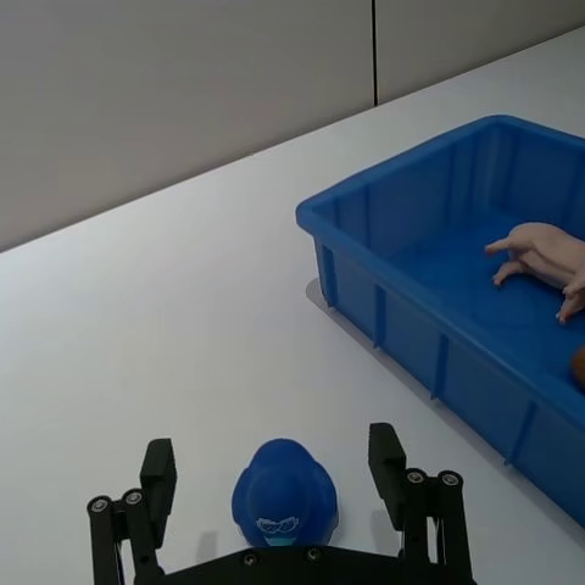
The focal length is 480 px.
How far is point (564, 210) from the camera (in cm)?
31.6
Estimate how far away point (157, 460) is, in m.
0.17
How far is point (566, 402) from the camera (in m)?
0.17
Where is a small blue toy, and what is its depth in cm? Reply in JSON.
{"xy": [284, 499], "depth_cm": 18.3}
